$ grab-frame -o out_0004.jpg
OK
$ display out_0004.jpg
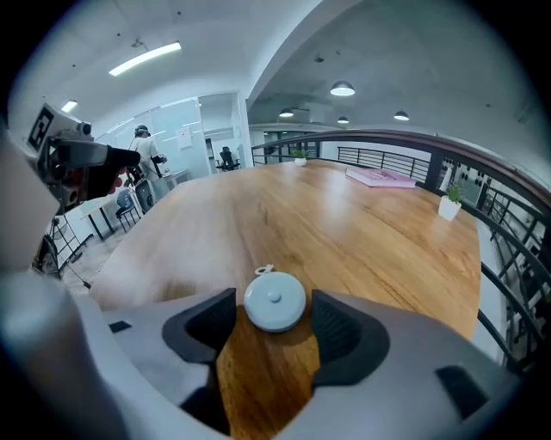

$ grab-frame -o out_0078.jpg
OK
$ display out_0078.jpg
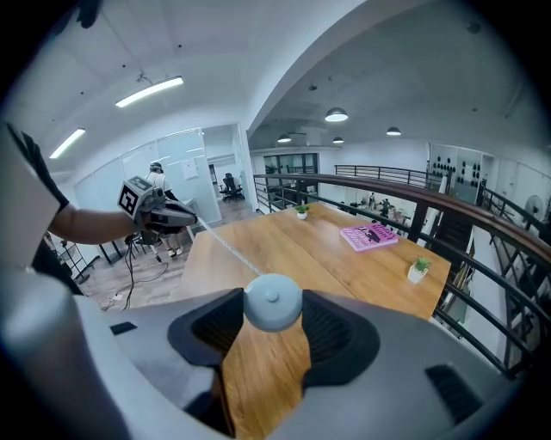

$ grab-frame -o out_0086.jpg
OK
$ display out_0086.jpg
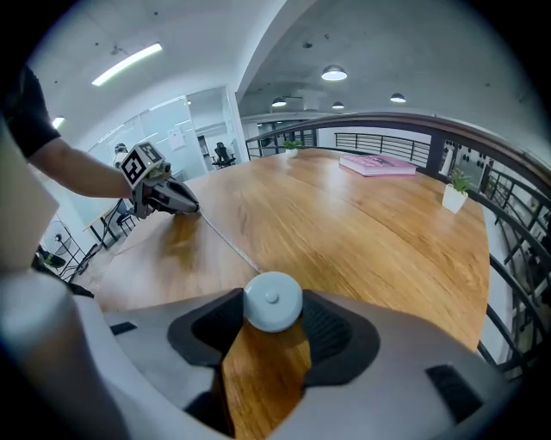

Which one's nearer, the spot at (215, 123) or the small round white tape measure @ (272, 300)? the small round white tape measure @ (272, 300)
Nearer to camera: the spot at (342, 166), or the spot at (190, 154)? the spot at (342, 166)
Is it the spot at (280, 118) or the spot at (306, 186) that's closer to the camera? the spot at (306, 186)
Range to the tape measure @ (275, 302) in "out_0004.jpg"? about 90 mm
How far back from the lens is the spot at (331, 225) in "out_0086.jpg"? about 175 mm
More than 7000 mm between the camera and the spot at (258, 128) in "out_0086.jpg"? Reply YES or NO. NO
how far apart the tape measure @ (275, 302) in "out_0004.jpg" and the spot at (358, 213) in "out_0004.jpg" about 217 mm
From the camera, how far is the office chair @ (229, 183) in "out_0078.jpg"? about 4778 mm
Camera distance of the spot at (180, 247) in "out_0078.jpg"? about 2120 mm
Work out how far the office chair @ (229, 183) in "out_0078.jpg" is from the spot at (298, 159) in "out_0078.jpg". about 3594 mm
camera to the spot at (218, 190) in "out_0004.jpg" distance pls about 417 mm
